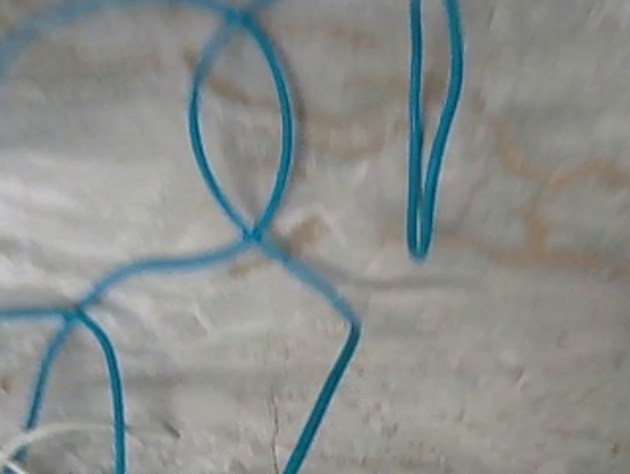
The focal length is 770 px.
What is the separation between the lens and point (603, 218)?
0.13m

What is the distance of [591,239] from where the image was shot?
13.1cm

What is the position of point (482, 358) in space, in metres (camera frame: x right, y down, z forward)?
(0.030, 0.022, 0.137)

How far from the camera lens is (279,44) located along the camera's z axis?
0.546 ft

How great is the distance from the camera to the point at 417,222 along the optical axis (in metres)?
0.15

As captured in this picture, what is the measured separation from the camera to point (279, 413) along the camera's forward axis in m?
0.15

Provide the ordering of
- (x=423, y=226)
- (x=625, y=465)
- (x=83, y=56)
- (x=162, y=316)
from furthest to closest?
(x=83, y=56)
(x=162, y=316)
(x=423, y=226)
(x=625, y=465)

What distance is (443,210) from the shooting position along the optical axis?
145 mm

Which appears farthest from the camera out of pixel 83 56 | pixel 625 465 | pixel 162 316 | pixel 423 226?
pixel 83 56

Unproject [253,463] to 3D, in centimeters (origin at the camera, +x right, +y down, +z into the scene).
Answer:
(-1.2, 4.6, 15.5)

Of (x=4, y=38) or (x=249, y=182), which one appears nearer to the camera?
(x=249, y=182)

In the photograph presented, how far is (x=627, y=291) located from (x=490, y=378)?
0.03 metres

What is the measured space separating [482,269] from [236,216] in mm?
54

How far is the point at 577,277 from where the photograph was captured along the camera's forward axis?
13.1cm

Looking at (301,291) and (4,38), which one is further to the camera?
(4,38)

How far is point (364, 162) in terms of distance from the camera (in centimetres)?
15.4

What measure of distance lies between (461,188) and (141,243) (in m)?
0.07

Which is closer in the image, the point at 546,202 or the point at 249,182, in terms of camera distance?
the point at 546,202

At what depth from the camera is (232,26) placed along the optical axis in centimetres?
17.3

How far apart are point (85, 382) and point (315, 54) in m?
0.09

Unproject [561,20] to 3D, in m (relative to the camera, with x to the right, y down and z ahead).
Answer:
(0.045, -0.039, 0.140)

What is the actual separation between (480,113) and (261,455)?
0.08 m
